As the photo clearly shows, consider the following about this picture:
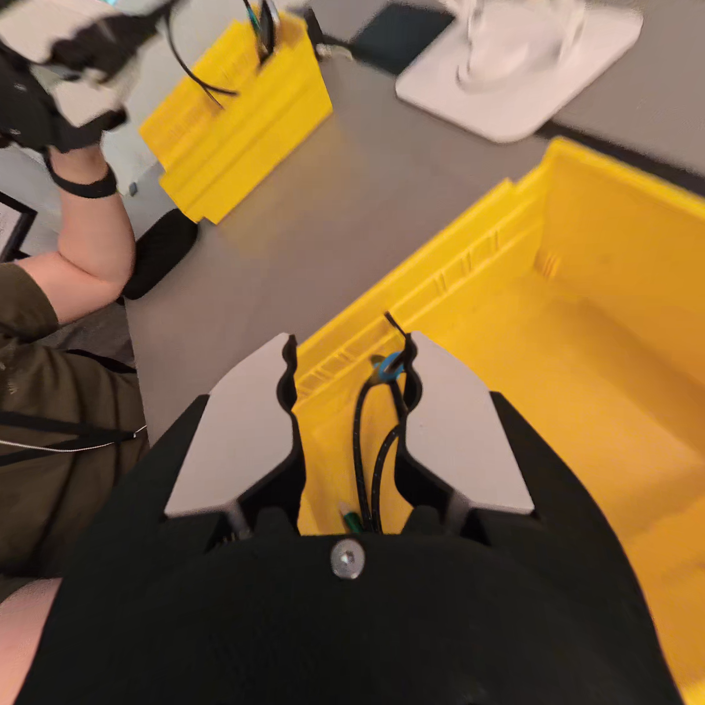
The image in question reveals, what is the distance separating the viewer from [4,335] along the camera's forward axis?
415 millimetres

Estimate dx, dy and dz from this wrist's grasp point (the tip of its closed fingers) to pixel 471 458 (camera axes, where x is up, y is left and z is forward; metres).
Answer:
(-0.033, -0.030, -0.073)

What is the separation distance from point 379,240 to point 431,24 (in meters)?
0.364

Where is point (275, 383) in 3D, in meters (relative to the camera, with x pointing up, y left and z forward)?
(-0.010, 0.025, 0.097)

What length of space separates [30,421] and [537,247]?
0.584m

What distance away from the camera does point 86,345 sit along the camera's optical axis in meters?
2.049

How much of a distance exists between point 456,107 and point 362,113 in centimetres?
14.6

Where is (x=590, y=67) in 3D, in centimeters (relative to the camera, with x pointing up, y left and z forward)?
(28.6, -23.8, 29.6)

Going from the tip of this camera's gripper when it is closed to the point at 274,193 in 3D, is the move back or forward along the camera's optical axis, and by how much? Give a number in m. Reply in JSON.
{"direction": "forward", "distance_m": 0.316}

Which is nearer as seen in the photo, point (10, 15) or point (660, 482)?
point (660, 482)

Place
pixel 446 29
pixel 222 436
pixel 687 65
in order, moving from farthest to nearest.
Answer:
pixel 446 29, pixel 687 65, pixel 222 436

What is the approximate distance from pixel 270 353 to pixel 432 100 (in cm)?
43.4

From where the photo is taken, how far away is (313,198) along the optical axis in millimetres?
417

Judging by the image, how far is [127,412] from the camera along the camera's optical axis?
0.464 m

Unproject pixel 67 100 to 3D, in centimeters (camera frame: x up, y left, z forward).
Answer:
(21.5, 24.3, 25.2)

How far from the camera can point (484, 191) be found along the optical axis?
30.7 cm

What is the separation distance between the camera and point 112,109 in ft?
0.848

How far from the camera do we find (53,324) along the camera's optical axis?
0.465 metres

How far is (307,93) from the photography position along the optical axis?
42.8 cm

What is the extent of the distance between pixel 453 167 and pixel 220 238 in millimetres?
363

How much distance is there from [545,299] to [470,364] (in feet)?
0.270

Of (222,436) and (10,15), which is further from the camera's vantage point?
(10,15)

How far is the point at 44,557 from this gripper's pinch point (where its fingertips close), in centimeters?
43.9

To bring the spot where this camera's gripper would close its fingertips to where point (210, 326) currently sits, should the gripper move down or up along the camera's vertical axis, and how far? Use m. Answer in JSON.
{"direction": "up", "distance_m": 0.030}

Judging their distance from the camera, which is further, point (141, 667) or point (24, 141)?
point (24, 141)

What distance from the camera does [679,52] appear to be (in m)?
0.268

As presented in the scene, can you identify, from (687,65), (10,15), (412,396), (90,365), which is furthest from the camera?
(90,365)
